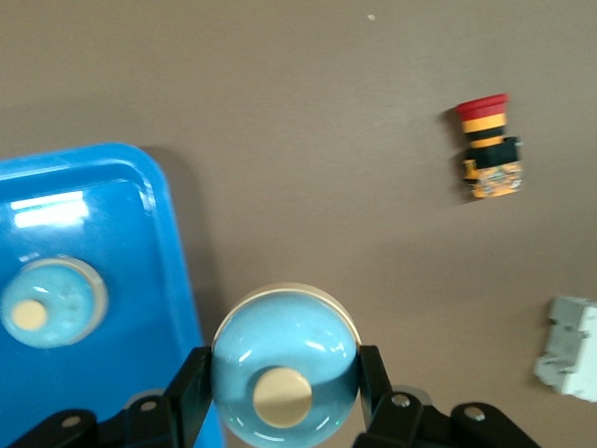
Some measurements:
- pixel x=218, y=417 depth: 0.29 metres
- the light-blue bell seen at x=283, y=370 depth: 0.13 metres
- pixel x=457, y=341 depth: 0.33 metres
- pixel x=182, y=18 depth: 0.30 metres
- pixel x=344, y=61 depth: 0.31 metres
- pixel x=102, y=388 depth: 0.31 metres
